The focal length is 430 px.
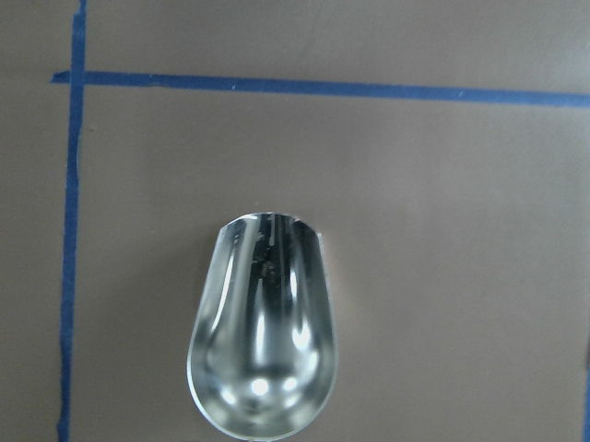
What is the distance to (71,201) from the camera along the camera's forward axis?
1.026 ft

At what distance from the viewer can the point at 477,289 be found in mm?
327

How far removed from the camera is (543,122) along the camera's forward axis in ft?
1.068

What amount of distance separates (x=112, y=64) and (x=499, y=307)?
0.343 m

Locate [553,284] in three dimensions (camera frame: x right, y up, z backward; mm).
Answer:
(199, -50, -329)

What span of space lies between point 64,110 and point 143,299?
15.0 cm

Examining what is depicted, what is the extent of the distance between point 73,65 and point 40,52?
0.085 ft

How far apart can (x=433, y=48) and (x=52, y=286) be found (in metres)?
0.335

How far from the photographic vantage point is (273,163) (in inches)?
12.50

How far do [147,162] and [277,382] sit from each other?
0.186 m

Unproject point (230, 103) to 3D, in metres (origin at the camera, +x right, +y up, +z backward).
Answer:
(-0.049, 0.086, -0.315)

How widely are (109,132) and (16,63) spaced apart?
0.273 ft

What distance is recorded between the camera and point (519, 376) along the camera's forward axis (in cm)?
33.0

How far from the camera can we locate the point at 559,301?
0.330 metres

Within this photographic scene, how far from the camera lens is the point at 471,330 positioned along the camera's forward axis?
0.328 m

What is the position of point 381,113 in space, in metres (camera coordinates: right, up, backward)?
(0.064, 0.080, -0.320)

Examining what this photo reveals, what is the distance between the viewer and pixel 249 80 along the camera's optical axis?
31.5 cm

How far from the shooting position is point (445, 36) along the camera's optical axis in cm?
32.0
